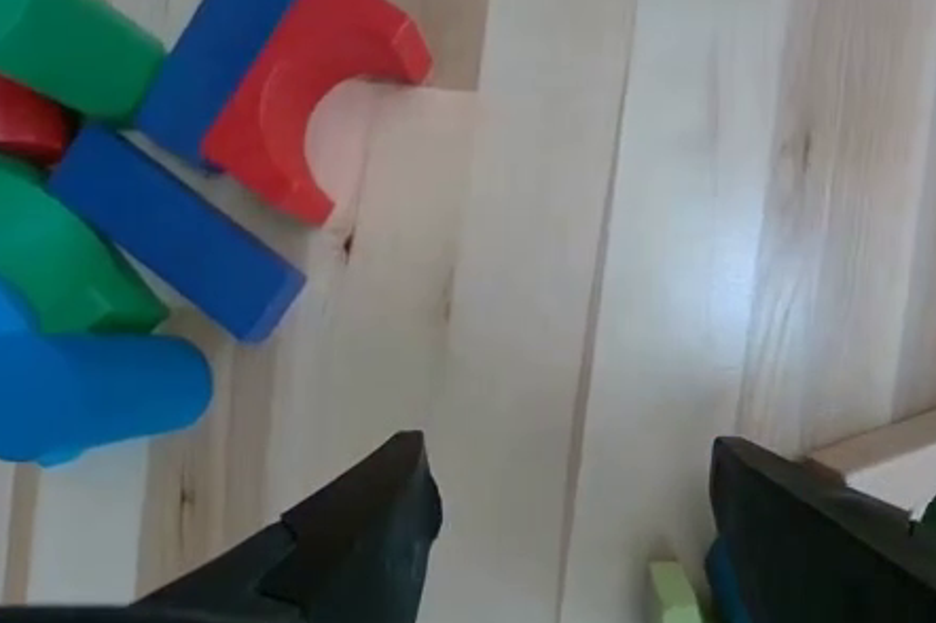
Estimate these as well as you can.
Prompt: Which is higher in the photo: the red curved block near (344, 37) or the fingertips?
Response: The red curved block near (344, 37) is higher in the photo.

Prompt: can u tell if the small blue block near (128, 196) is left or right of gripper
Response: Confirmed: left.

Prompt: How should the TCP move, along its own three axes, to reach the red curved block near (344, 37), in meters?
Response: You'd move 0.055 meters left, 0.068 meters up and 0.102 meters forward.

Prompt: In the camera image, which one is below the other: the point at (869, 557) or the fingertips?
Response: In the camera image, the point at (869, 557) is below the fingertips.

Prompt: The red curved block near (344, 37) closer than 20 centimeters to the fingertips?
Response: yes

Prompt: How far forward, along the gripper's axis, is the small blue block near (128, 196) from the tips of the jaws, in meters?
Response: The small blue block near (128, 196): 0.103 meters.

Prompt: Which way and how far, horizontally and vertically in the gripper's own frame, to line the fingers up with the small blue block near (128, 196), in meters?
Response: The sideways and vertical offset from the gripper's axis to the small blue block near (128, 196) is 0.121 meters left and 0.027 meters up.

